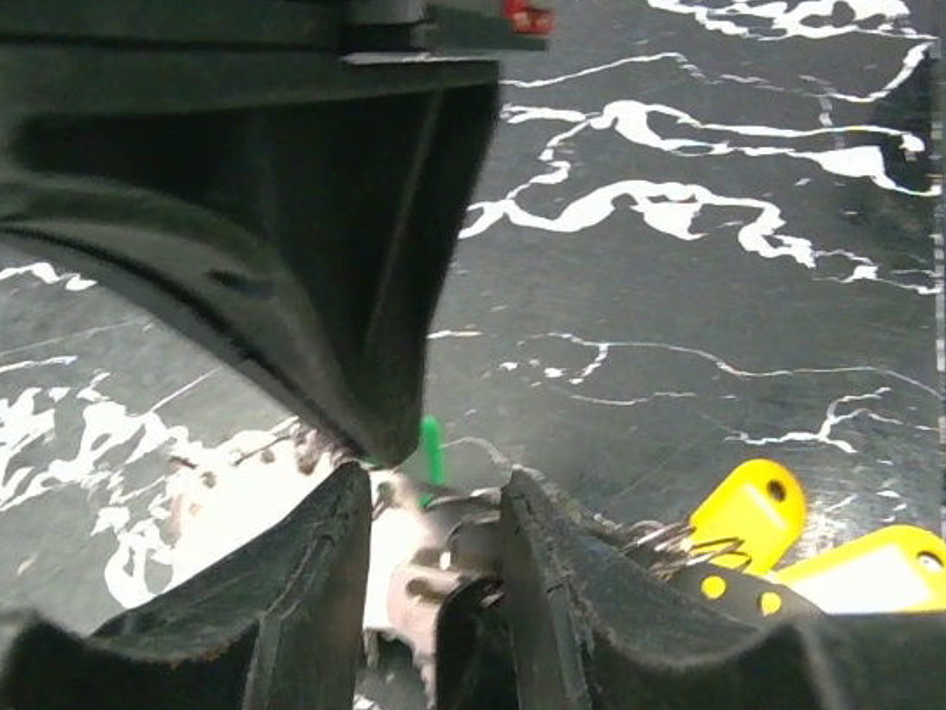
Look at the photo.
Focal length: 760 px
Is the yellow key at (894, 574) within a radius of 2 in around the gripper fingertips? (yes/no)
No
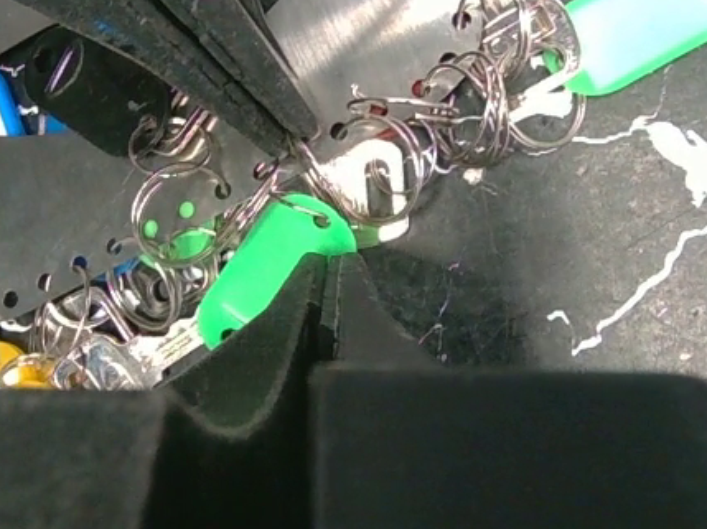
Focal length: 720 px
Is the green tag at (299, 229) within a radius of 1 in around the gripper fingertips? (yes/no)
Yes
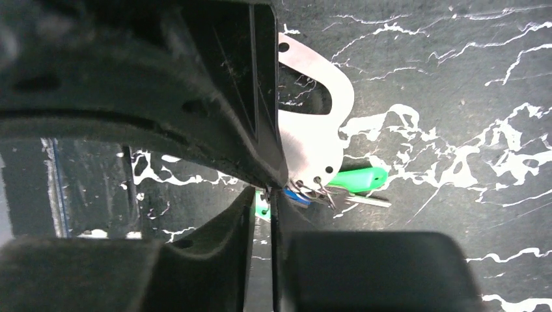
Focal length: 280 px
Is the green-tagged key at (361, 180) within a radius of 6 in around the gripper fingertips? (yes/no)
Yes
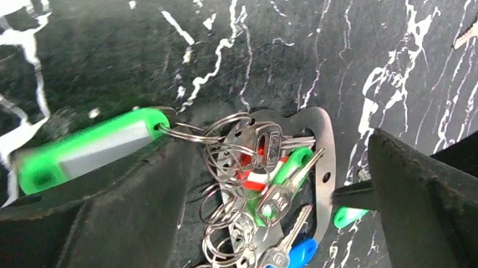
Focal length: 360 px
Is the green-tagged key at (62, 160) within a radius of 5.3 in around the gripper fingertips? (yes/no)
Yes
